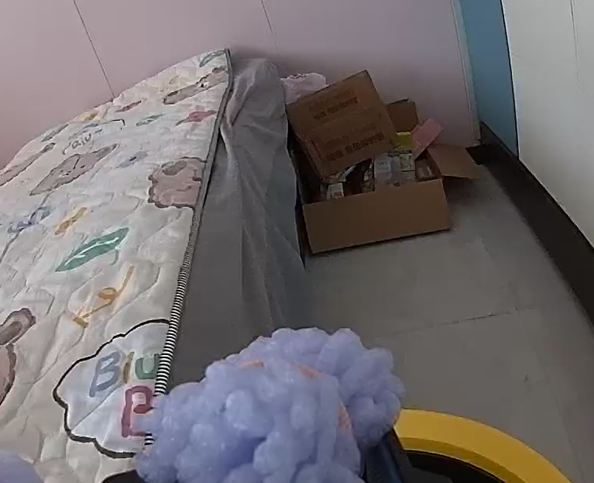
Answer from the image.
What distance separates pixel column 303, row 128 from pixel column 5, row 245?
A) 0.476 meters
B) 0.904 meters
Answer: B
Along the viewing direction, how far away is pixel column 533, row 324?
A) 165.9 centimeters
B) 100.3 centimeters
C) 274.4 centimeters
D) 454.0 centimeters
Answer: B
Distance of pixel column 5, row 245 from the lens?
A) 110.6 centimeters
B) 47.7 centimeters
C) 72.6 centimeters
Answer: C
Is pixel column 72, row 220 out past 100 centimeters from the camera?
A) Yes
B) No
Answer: B
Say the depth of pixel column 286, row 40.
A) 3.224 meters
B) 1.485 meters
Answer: B
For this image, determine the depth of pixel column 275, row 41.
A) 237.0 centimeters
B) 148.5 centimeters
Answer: B
